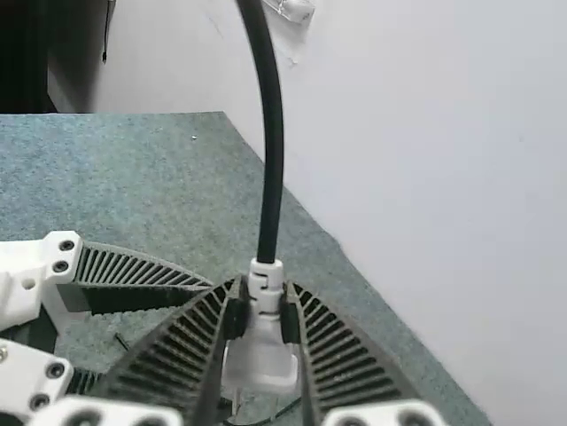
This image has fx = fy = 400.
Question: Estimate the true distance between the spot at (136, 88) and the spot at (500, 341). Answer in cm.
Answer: 105.2 centimeters

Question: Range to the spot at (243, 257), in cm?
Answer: 55.7 centimeters

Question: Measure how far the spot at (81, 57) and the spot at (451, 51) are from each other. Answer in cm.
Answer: 132.8 centimeters

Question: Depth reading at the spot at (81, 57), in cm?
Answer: 137.6 centimeters

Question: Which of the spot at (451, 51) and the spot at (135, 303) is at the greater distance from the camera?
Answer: The spot at (451, 51)

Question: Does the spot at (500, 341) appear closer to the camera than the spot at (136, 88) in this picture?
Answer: Yes

